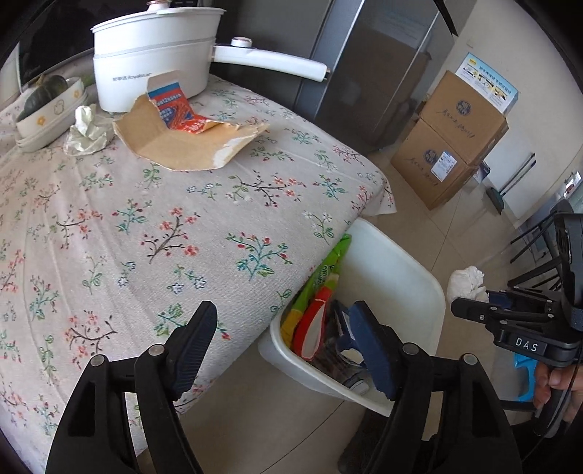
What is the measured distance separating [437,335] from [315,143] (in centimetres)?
34.6

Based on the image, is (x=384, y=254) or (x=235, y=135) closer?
(x=235, y=135)

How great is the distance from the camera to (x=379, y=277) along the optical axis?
35.8 centimetres

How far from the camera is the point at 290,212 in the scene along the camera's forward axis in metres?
0.23

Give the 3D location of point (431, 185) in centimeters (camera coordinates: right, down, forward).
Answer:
(71.8, -29.9, 89.8)

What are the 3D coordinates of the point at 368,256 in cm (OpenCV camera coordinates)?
(13.4, 1.7, 34.3)

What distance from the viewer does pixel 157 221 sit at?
187 mm

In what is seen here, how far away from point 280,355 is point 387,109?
935 millimetres

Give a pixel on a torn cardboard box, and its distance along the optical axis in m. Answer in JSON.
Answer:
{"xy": [186, 140], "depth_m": 0.256}

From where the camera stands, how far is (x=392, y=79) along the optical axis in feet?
1.77

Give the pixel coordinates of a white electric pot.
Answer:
(157, 55)

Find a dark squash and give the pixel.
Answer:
(39, 97)

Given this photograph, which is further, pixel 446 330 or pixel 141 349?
pixel 446 330

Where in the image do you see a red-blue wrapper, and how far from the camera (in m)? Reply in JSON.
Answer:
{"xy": [179, 109], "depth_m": 0.269}

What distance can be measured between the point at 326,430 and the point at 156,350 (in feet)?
1.72

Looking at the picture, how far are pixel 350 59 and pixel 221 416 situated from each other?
0.81 meters

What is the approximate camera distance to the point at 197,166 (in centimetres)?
23.4

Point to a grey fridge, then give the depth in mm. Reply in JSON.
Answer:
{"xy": [368, 73], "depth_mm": 439}

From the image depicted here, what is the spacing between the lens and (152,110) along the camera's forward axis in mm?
231

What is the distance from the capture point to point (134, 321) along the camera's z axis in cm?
13.7

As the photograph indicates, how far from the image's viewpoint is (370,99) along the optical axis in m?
0.56

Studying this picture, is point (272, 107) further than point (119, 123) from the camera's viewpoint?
Yes
